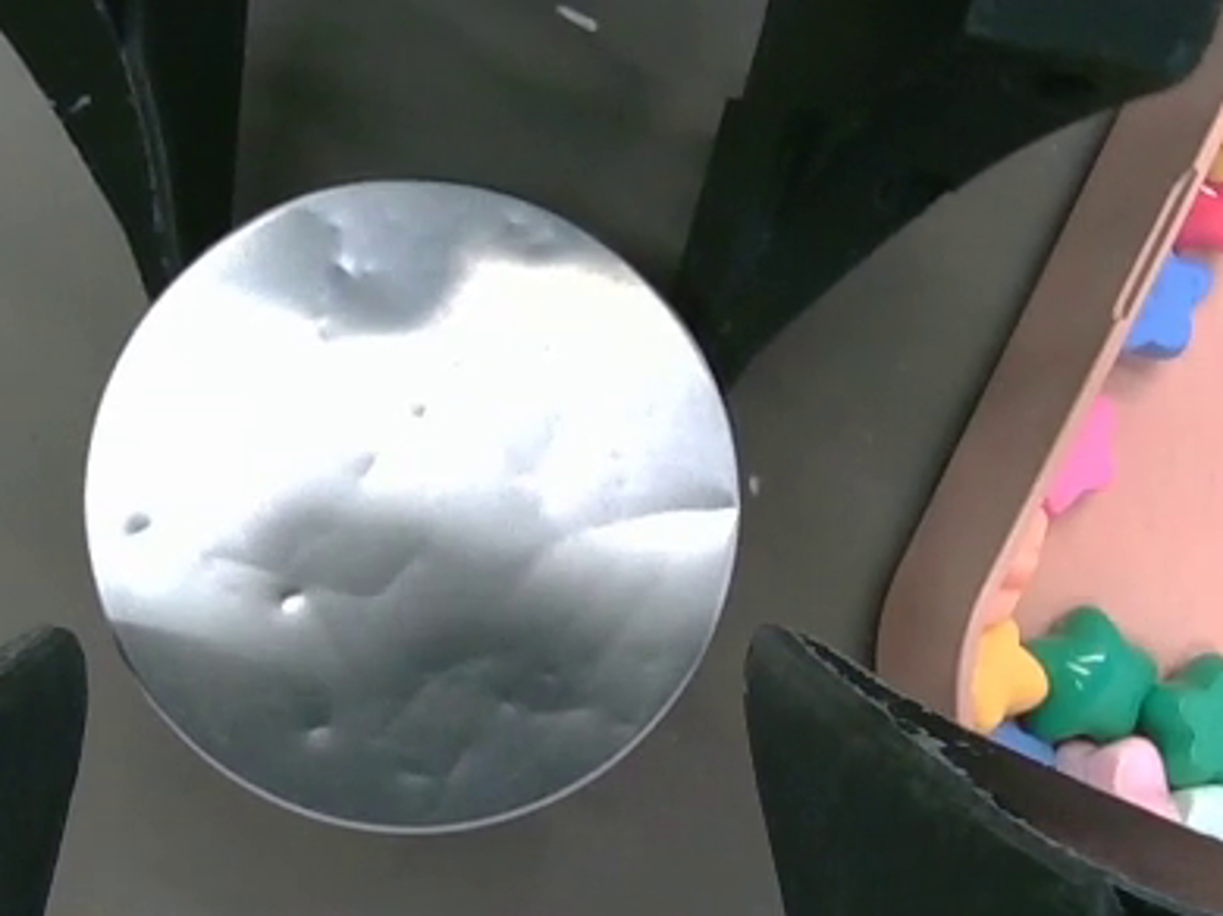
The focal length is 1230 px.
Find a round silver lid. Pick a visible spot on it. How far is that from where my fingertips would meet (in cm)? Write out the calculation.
Where the fingertips would meet: pixel (411, 673), depth ≈ 14.9 cm
Round silver lid: pixel (418, 497), depth ≈ 15.2 cm
Forward = object depth − fingertip depth = 15.2 − 14.9 = 0.3 cm
Right of the fingertips ≈ 0.1 cm
Down from the fingertips ≈ -2.1 cm
Straight-line distance = √(forward² + right² + down²) = √(0.3² + 0.1² + (-2.1)²) = 2.1 cm
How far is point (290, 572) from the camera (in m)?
0.15
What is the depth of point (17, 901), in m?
0.12
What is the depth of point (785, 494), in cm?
22.2
